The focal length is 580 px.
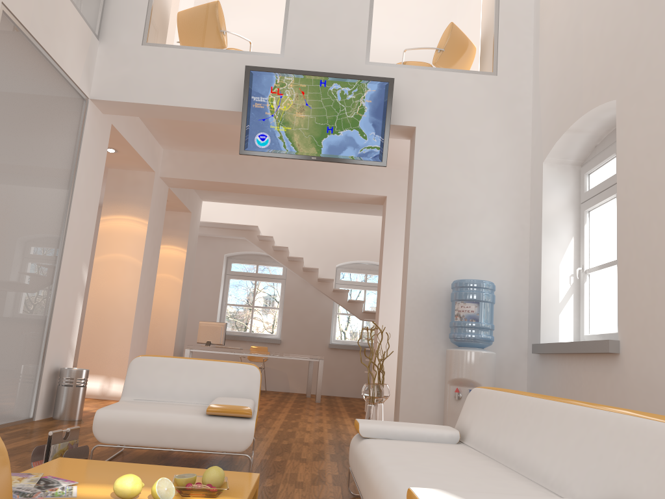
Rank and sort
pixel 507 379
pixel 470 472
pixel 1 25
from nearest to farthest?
pixel 470 472, pixel 1 25, pixel 507 379

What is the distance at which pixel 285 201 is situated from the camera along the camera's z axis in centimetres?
1026

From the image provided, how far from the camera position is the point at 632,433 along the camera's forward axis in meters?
1.66

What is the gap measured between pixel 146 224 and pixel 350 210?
13.3ft

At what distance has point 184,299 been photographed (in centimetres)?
992

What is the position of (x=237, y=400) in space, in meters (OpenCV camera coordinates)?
(-0.61, 0.96, 3.67)

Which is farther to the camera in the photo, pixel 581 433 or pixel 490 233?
pixel 490 233

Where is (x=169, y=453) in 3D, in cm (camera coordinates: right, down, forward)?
(-113, 142, 400)

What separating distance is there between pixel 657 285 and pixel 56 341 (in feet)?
15.9

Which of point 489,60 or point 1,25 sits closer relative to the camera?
point 1,25

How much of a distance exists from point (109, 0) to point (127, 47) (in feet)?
1.77

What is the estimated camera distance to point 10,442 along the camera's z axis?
3951 mm

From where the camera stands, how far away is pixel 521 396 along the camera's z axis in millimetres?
2557

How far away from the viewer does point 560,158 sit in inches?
202

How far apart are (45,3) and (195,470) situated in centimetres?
387

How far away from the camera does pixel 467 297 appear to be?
4.84 m

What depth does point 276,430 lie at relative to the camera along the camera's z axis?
566 centimetres

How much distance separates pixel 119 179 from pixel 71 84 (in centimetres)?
266

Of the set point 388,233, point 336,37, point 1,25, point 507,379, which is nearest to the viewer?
point 1,25

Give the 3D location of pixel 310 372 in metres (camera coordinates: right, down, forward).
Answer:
(-0.39, 2.23, 10.44)

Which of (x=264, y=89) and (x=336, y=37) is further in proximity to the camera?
(x=336, y=37)

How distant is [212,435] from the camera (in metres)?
3.31

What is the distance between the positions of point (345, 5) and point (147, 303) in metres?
4.65
